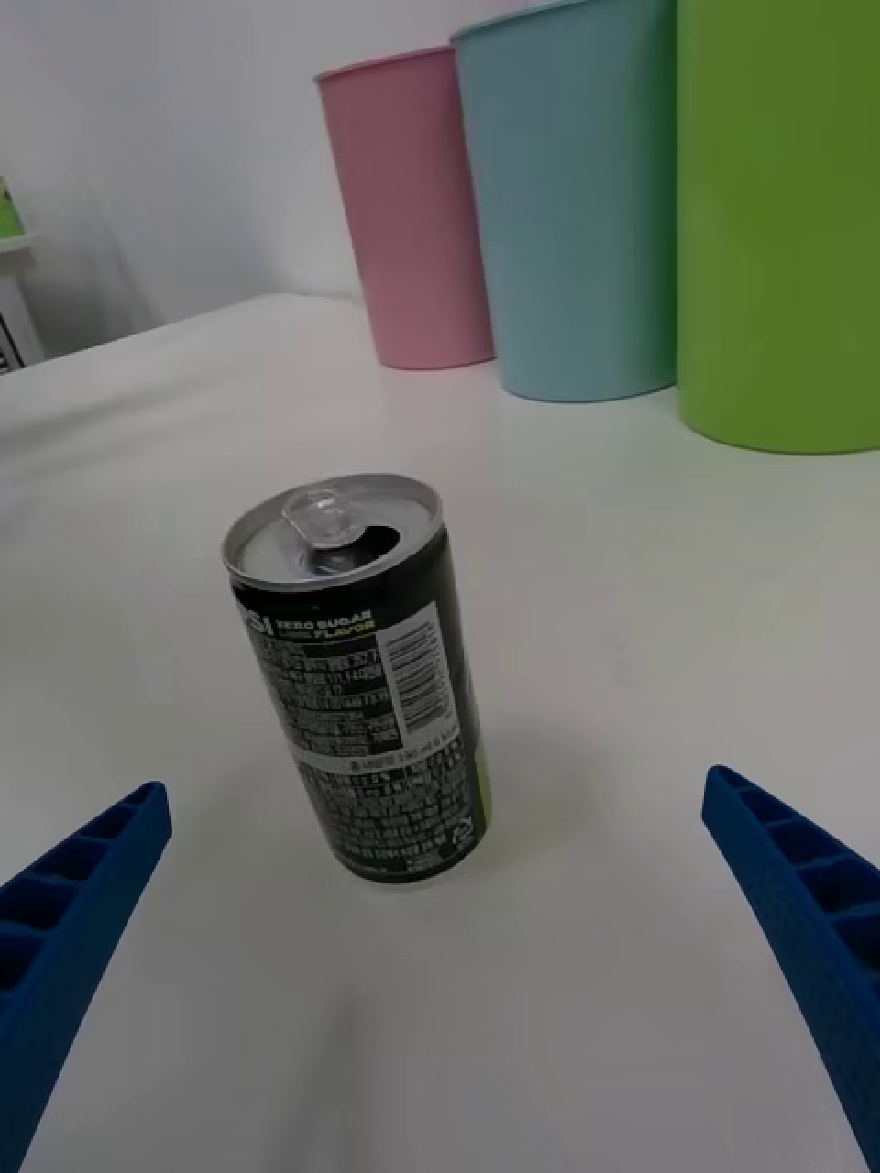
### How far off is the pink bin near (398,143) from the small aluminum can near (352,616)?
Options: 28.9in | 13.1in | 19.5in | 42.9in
19.5in

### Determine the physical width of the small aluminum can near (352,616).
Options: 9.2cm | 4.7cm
4.7cm

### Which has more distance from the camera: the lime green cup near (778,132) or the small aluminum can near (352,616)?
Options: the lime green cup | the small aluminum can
the lime green cup

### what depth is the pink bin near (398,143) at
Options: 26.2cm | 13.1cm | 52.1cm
52.1cm

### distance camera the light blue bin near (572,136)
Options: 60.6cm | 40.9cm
40.9cm

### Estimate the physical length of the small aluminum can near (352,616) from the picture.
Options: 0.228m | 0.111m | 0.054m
0.111m

